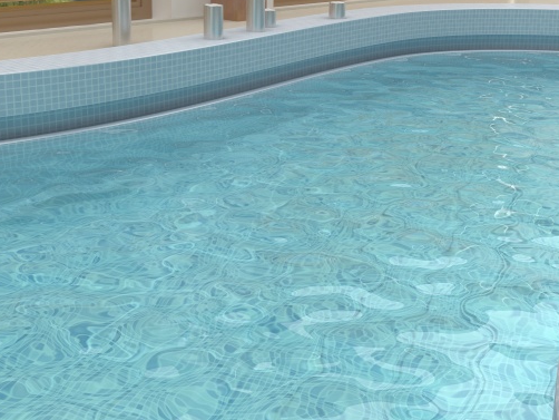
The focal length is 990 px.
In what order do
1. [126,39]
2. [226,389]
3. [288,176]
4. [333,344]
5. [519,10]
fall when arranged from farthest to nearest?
[519,10]
[126,39]
[288,176]
[333,344]
[226,389]

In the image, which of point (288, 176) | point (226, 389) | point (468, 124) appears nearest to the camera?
point (226, 389)

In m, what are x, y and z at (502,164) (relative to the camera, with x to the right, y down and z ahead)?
(1.00, -0.21, 4.45)

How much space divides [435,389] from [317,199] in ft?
5.08

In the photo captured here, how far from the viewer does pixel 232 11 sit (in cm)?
716

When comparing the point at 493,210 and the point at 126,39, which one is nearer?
the point at 493,210

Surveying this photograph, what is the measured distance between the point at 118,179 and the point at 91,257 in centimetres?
91

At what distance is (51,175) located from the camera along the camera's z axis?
4138mm

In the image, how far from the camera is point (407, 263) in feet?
10.6

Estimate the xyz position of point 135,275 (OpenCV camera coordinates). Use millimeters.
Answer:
(-450, 204, 3088)

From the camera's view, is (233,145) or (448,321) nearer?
(448,321)

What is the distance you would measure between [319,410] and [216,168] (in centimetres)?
211

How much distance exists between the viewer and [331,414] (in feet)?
7.54

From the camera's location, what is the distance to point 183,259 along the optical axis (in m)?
3.23

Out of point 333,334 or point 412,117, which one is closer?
point 333,334

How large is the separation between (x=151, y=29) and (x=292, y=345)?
14.5 feet

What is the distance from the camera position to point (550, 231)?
3577 millimetres

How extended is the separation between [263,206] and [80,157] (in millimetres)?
1069

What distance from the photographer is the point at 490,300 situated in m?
2.96

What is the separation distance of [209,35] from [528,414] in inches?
149

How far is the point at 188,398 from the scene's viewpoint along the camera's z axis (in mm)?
2359

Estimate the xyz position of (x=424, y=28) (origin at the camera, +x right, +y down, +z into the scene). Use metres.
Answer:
(1.09, -1.37, 7.39)

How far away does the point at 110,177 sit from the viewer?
413cm
